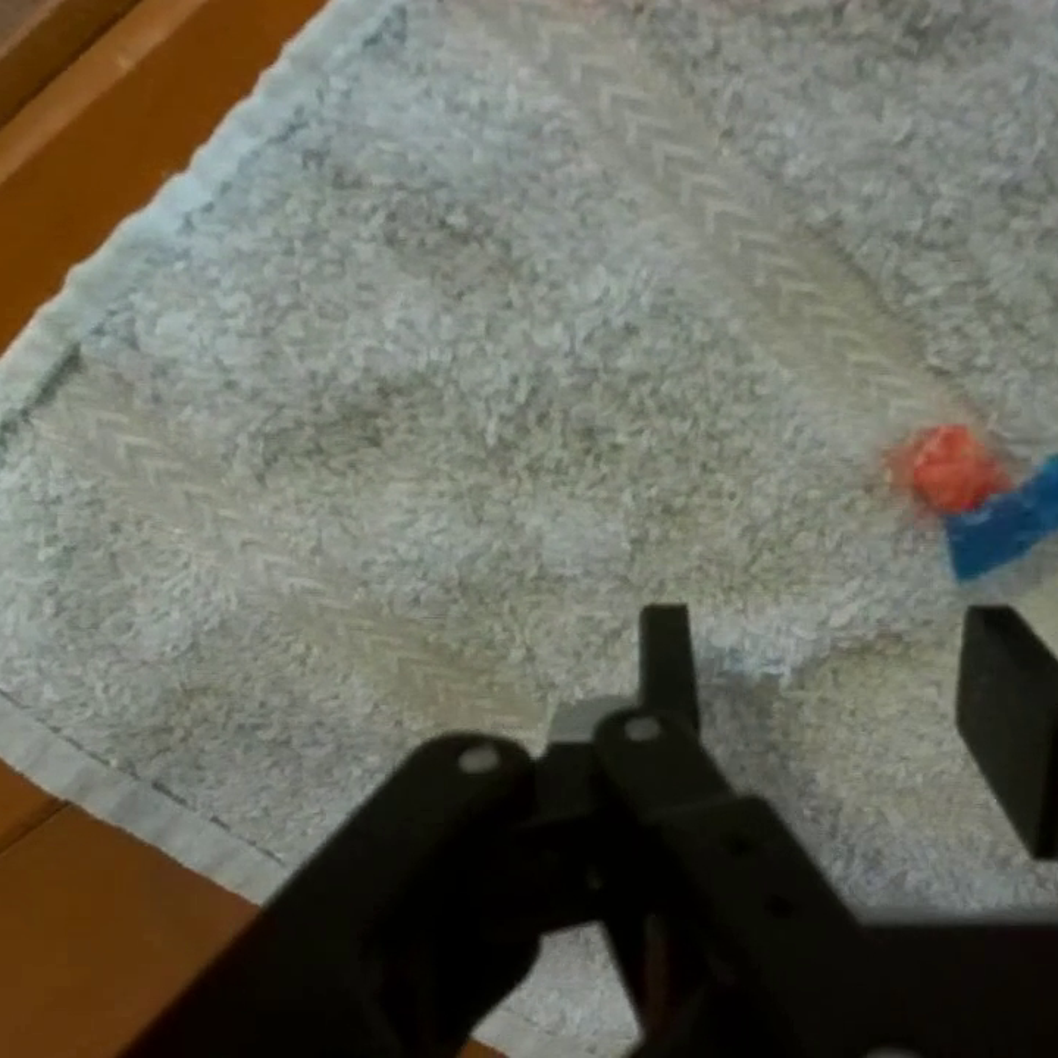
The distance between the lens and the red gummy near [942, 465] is 18.5 centimetres.
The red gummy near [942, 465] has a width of 1.4 centimetres.
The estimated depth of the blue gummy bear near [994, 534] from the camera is 18.8 centimetres.
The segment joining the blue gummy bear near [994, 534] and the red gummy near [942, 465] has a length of 1.6 centimetres.
